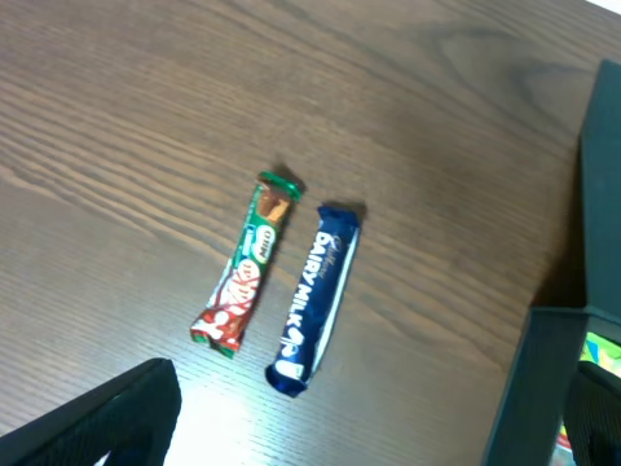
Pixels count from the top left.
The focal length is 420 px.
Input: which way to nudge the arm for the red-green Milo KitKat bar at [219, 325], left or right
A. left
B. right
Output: A.
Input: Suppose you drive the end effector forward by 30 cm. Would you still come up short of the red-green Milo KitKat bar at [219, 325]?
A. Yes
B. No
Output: B.
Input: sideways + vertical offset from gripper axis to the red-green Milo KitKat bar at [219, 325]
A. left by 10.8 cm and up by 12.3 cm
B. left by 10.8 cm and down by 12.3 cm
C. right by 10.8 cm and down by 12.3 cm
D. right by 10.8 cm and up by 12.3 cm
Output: B.
